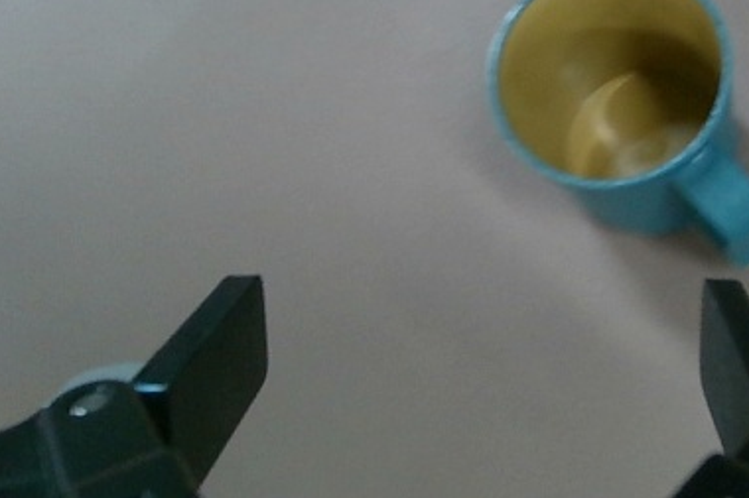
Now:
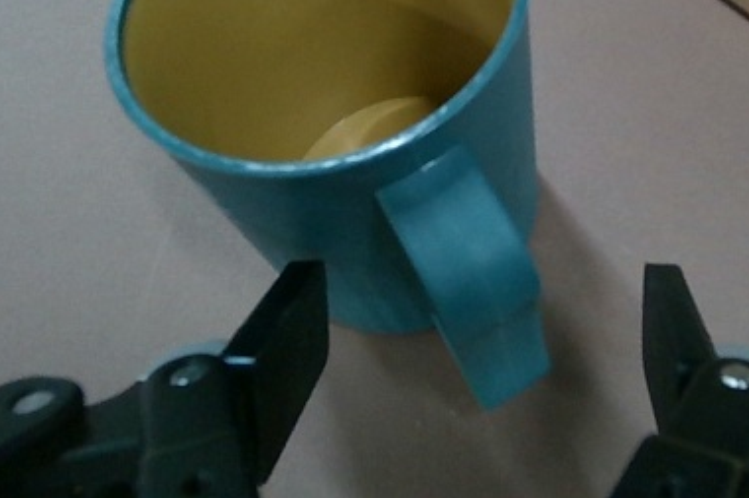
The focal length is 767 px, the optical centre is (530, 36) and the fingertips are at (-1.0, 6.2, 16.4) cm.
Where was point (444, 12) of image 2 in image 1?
[650, 28]
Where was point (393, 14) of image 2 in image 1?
[616, 34]
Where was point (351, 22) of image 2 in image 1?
[591, 43]
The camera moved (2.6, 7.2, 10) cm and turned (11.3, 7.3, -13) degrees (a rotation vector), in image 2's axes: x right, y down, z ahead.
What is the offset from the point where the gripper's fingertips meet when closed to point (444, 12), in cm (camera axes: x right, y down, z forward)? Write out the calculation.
In image 1: (650, 28)
Lens distortion: small
With the camera's turn undone = (650, 28) rotated by (-11.3, -7.3, 13) degrees = (535, 196)
Disparity in y = 196 − 12 = 184 px
Pixels from centre = 196 − 36 = 160 px
Depth = (focal length × move down − pixels from centre × move ahead) / disparity = (767 × 7.2 − 160 × 10) / 184 = (5522.4 − 1600) / 184 = 3922.4 / 184 = 21.3 cm
Right of the camera = (x − centre x) × depth / focal length = (444 − 530) × 21.3 / 767 = -2.4 cm
Down from the camera = (y − centre y) × depth / focal length = (12 − 36) × 21.3 / 767 = -0.7 cm
From the fingertips = (right, down, depth) − fingertips = (-2.4, -0.7, 21.3) − (-1.0, 6.2, 16.4) = (-1.4, -6.9, 4.9) cm
Between the fingers? no
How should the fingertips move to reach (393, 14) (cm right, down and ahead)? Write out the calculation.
In image 1: (616, 34)
Lens distortion: small
With the camera's turn undone = (616, 34) rotated by (-11.3, -7.3, 13) degrees = (500, 194)
Disparity in y = 194 − 14 = 180 px
Pixels from centre = 194 − 36 = 158 px
Depth = (focal length × move down − pixels from centre × move ahead) / disparity = (767 × 7.2 − 158 × 10) / 180 = (5522.4 − 1580) / 180 = 3942.4 / 180 = 21.9 cm
Right of the camera = (x − centre x) × depth / focal length = (393 − 530) × 21.9 / 767 = -3.9 cm
Down from the camera = (y − centre y) × depth / focal length = (14 − 36) × 21.9 / 767 = -0.6 cm
From the fingertips = (right, down, depth) − fingertips = (-3.9, -0.6, 21.9) − (-1.0, 6.2, 16.4) = (-2.9, -6.8, 5.5) cm
Between the fingers? no
